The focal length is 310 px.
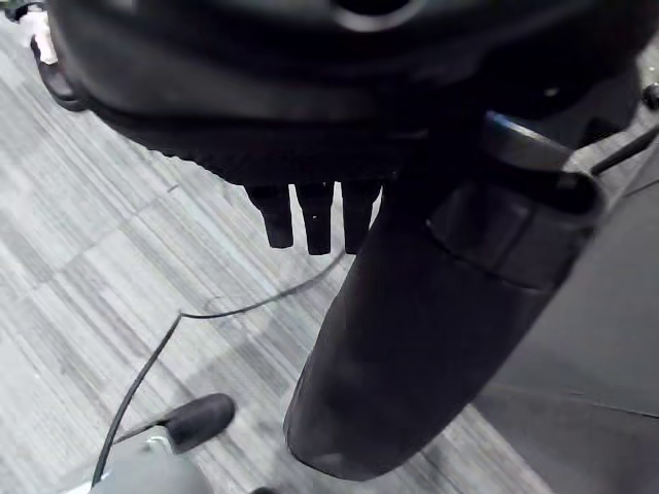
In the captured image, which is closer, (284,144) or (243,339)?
(284,144)

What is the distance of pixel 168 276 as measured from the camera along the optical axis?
0.584m

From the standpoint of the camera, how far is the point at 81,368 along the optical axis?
0.537 meters

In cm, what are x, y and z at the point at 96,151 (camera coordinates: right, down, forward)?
(-48.7, -21.4, 60.8)

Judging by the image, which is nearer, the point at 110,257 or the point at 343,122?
the point at 343,122

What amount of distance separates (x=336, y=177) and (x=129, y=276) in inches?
25.09

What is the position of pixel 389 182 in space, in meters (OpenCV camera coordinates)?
(0.010, -0.017, 0.066)

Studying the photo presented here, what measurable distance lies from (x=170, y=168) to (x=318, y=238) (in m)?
0.597

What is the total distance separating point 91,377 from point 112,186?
35.1 centimetres

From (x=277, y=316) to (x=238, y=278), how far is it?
10.6 centimetres

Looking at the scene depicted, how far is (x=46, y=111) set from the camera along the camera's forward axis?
0.604 meters

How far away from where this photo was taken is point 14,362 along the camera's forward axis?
1.711 feet

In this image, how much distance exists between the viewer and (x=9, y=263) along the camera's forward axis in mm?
545

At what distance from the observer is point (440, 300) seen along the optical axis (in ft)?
0.185

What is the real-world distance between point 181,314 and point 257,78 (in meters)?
0.615

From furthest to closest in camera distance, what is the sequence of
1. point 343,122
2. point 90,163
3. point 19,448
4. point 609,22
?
point 90,163, point 19,448, point 343,122, point 609,22

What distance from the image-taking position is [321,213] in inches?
5.35

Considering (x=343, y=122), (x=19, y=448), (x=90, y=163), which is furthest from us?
(x=90, y=163)

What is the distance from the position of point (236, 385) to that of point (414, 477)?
380mm

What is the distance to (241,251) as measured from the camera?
61.3 centimetres

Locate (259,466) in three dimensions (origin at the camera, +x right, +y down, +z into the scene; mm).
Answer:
(-148, 365, 549)

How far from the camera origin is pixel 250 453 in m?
0.551

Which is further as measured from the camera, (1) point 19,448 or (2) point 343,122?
(1) point 19,448
